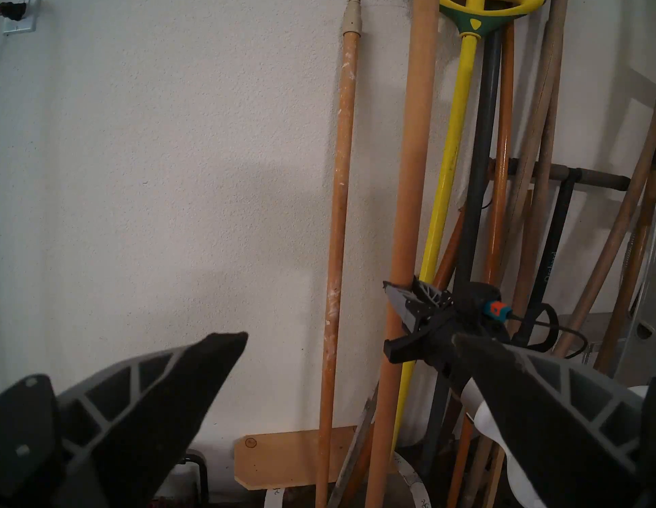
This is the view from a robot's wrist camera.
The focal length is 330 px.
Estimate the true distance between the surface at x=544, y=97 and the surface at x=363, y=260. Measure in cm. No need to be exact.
46 cm

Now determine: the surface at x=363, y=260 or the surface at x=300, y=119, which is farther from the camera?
the surface at x=363, y=260

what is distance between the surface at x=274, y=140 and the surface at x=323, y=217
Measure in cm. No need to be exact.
16 cm

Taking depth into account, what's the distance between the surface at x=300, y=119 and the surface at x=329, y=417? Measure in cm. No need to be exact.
53 cm

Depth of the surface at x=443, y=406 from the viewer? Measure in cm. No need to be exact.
69 cm

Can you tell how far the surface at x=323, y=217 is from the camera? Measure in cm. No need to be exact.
61 cm

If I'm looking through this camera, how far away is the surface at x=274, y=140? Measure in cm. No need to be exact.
55 cm

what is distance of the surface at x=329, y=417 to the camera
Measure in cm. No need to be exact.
60 cm

